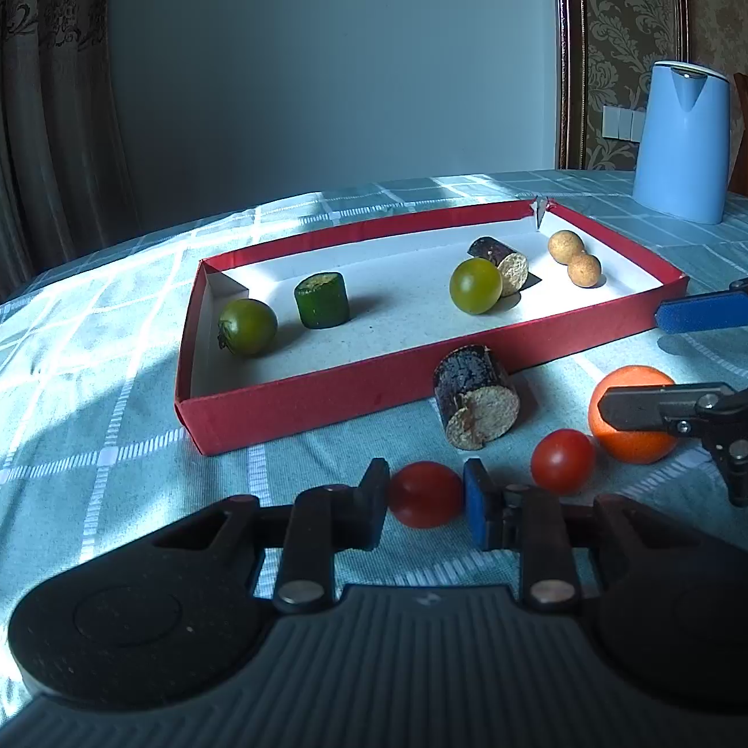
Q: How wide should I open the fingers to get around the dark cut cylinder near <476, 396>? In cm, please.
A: 3.3
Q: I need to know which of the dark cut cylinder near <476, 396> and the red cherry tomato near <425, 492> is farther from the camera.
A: dark cut cylinder
